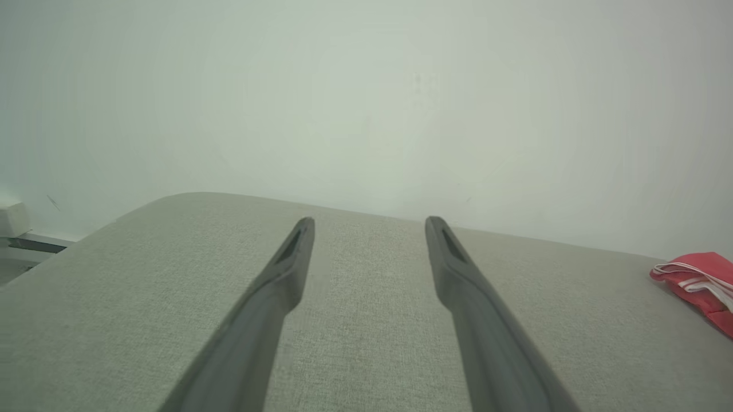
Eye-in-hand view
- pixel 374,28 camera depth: 0.524 m
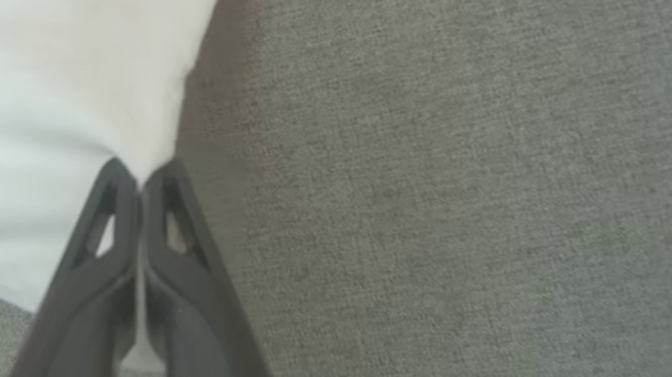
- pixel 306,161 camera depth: 0.172 m
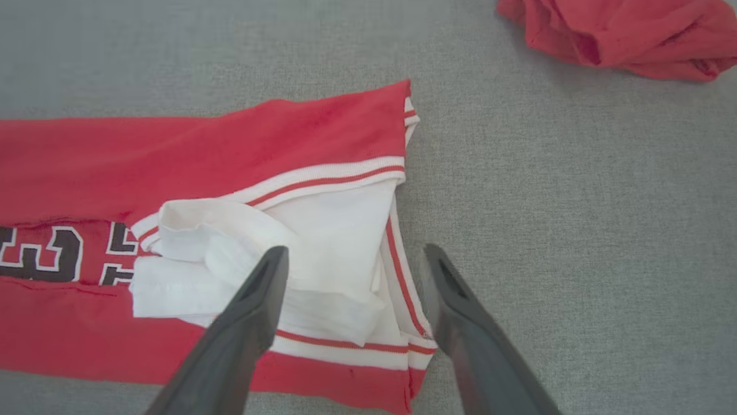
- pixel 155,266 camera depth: 0.178 m
